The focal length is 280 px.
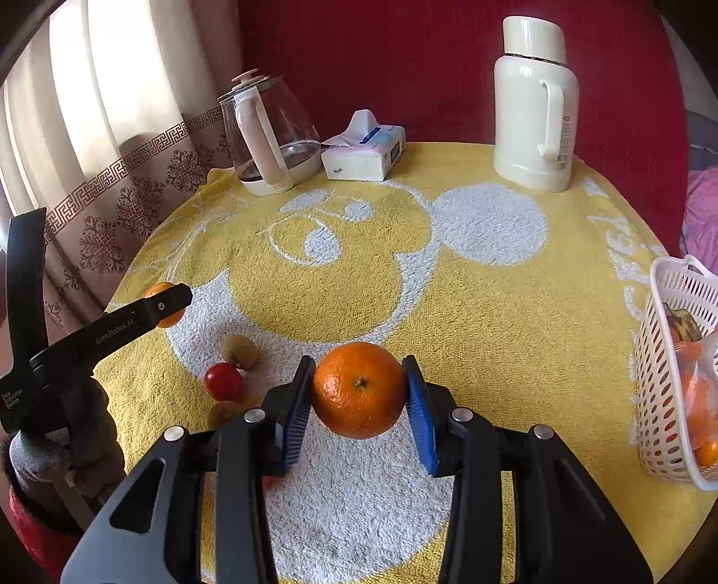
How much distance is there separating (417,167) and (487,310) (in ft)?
0.886

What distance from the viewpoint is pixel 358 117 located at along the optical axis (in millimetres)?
388

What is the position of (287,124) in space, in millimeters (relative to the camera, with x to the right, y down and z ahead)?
(-107, -266, 363)

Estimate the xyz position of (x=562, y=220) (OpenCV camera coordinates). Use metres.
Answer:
(0.231, -0.083, 0.238)

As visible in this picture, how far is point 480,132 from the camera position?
2.270 ft

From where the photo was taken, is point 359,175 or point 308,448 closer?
point 308,448

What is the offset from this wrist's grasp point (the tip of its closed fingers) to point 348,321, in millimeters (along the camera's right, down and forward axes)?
(-7, -16, 80)

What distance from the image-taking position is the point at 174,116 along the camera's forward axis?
0.523m

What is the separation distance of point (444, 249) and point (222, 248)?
261 millimetres

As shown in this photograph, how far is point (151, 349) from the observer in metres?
0.228

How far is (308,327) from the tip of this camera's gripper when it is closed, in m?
0.093

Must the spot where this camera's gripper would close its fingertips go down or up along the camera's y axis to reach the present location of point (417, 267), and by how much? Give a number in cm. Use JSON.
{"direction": "up", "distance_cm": 6.0}

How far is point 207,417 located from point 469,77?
38.25 inches

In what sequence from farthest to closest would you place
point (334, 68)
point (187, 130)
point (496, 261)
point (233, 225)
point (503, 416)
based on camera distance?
point (334, 68)
point (187, 130)
point (233, 225)
point (496, 261)
point (503, 416)

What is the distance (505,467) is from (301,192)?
0.397 m

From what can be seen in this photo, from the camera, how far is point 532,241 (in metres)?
0.227

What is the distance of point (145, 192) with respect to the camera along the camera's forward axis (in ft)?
1.842

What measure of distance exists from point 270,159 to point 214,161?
0.620m

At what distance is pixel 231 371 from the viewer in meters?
0.174

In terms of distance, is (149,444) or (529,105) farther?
(529,105)

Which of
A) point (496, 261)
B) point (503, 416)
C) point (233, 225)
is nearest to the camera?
point (503, 416)

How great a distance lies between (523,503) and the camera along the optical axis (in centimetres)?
4.6

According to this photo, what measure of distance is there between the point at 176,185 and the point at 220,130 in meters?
0.257

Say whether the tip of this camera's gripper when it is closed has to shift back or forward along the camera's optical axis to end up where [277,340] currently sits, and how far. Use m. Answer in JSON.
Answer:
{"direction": "forward", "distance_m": 0.081}

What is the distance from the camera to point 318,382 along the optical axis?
0.330 feet

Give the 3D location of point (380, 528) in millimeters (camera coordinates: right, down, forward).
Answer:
(13, 125, 108)
